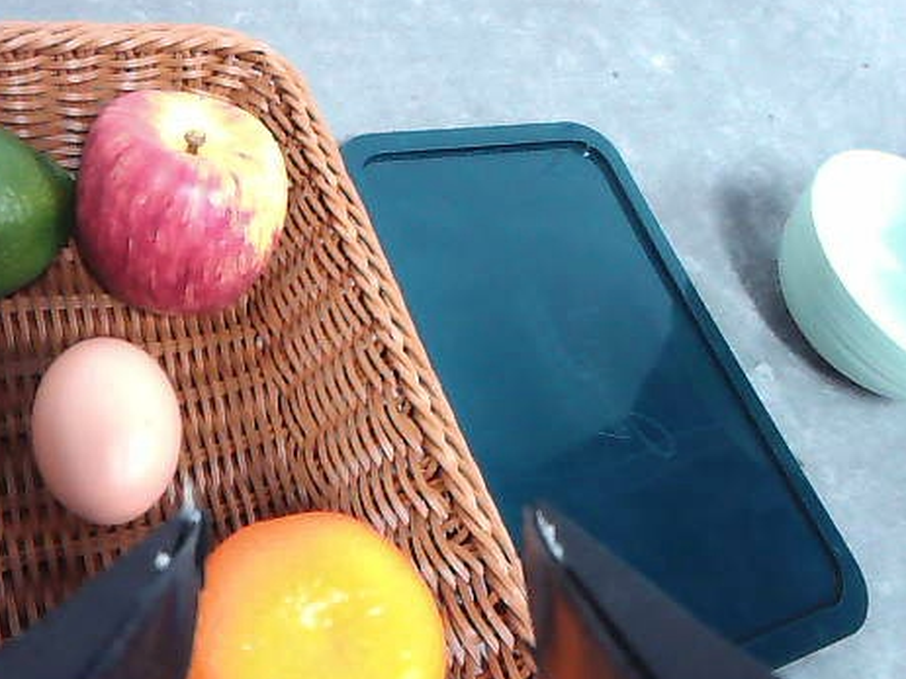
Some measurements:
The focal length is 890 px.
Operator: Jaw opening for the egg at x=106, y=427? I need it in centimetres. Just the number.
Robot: 4.3
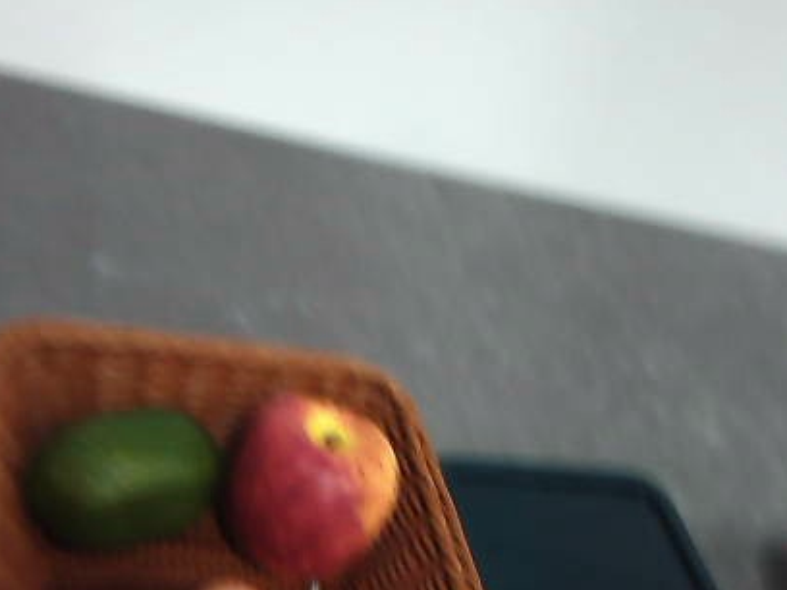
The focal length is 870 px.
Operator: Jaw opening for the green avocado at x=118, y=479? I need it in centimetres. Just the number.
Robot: 5.1
